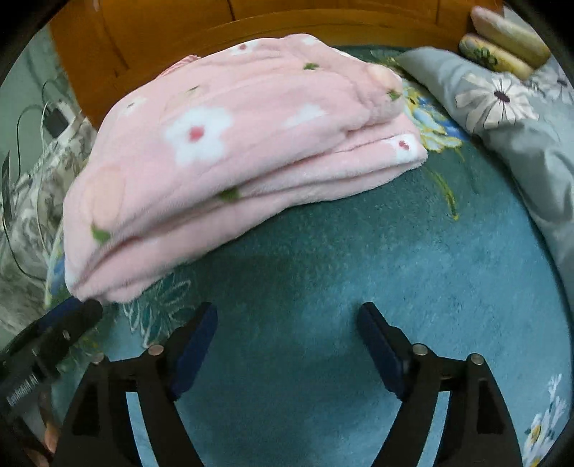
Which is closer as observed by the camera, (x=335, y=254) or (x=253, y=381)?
(x=253, y=381)

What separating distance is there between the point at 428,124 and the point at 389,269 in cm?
14.9

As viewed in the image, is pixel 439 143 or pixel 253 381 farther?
pixel 439 143

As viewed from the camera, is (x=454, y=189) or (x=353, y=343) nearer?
(x=353, y=343)

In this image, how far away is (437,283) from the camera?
87 mm

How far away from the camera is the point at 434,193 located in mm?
111

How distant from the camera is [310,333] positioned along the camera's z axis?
0.087 meters

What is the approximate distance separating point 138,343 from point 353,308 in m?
0.114

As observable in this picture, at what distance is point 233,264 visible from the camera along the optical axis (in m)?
0.108

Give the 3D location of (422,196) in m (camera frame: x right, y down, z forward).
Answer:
(0.082, -0.030, 0.111)

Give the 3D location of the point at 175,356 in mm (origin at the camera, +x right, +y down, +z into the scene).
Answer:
(-39, 38, 63)

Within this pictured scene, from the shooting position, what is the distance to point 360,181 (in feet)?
0.359

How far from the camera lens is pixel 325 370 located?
0.079 metres

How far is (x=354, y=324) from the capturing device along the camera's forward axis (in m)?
0.087

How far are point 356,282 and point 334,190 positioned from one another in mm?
47

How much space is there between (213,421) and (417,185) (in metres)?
0.168

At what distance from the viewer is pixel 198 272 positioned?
0.108 m
